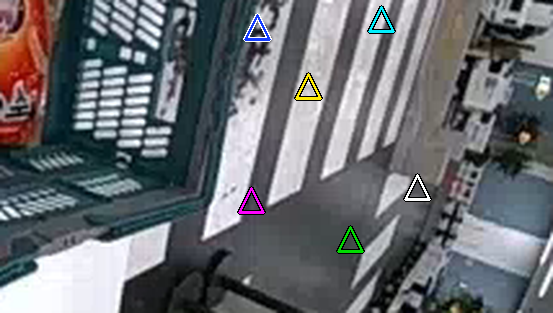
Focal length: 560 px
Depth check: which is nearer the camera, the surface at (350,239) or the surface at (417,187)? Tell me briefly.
That's the surface at (350,239).
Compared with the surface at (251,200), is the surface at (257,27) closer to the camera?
Yes
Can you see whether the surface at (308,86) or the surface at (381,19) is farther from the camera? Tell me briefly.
Farther: the surface at (381,19)
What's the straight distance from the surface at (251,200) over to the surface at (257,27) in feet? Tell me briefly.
I'd say 3.3 feet.
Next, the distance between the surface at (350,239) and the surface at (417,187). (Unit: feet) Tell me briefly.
It's about 13.1 feet.
